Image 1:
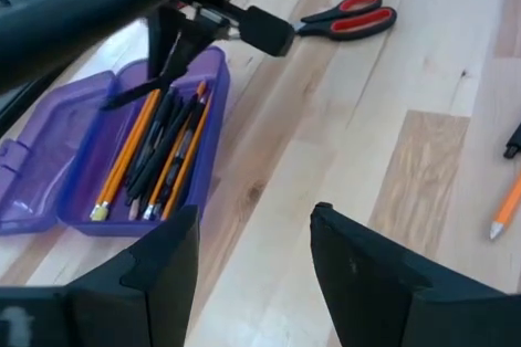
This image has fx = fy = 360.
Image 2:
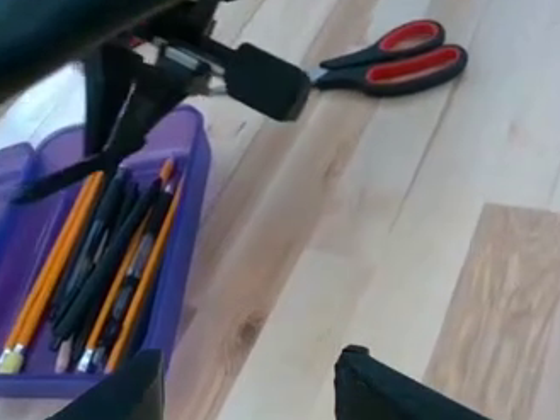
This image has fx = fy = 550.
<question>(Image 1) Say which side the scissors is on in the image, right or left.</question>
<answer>right</answer>
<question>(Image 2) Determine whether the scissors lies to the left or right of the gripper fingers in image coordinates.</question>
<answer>right</answer>
